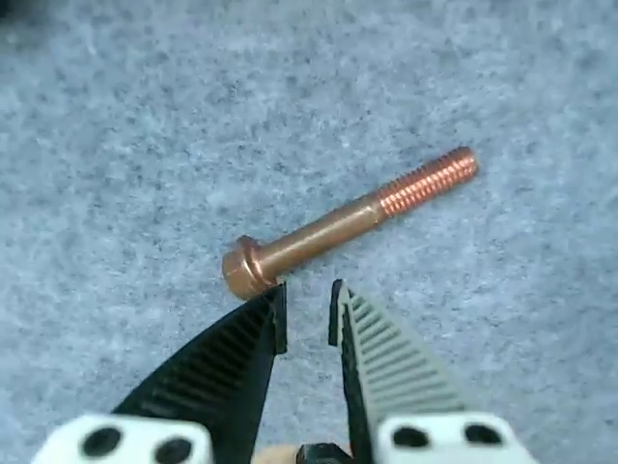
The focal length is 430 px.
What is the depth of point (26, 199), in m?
0.126
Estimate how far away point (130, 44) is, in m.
0.107
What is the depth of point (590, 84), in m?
0.107
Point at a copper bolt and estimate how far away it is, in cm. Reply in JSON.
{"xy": [347, 222], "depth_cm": 12.0}
